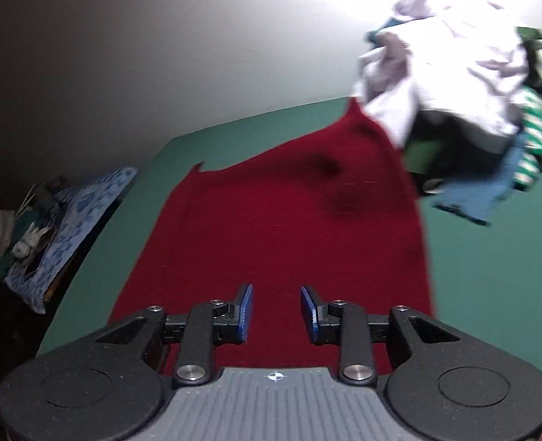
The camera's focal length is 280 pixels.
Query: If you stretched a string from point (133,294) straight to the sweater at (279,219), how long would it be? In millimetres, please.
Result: They're about 212 mm apart.
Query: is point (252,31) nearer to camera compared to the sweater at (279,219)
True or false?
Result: False
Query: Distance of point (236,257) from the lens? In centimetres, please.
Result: 31.9 cm or so.
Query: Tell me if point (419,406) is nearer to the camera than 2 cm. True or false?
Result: False
